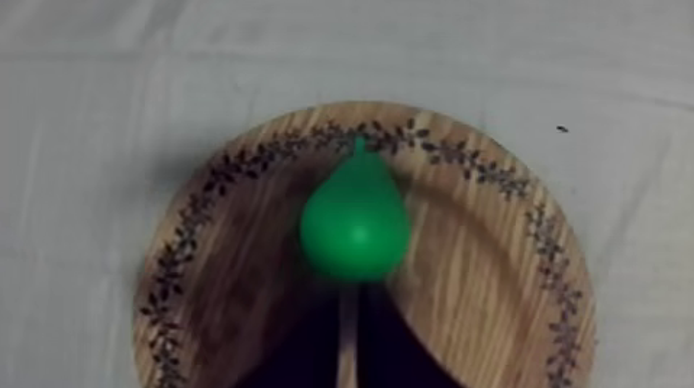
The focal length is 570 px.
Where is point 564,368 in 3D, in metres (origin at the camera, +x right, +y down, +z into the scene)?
(0.142, 0.117, 0.341)

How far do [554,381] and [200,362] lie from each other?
23.4cm

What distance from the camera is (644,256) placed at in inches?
14.24

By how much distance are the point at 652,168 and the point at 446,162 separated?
15.9 centimetres

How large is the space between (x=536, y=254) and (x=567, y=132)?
0.300ft

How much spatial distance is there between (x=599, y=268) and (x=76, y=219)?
0.372m

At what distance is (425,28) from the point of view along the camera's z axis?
0.388m

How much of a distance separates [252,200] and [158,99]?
10.4 cm

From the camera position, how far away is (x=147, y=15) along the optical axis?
395mm

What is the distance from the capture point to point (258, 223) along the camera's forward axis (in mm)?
368

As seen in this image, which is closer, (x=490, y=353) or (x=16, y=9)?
(x=490, y=353)

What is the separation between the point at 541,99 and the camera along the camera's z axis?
379 mm

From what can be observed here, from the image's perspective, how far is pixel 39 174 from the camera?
0.380 meters

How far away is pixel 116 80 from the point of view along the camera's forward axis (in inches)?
15.28

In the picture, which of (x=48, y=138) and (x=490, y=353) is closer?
(x=490, y=353)

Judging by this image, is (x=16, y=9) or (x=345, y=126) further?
(x=16, y=9)

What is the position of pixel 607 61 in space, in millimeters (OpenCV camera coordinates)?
(195, -99, 383)

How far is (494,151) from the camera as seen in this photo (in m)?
0.363

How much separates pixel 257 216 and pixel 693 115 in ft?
1.103

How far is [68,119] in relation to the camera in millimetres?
385

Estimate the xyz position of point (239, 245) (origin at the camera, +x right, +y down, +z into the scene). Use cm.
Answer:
(-7.0, 3.4, 36.6)
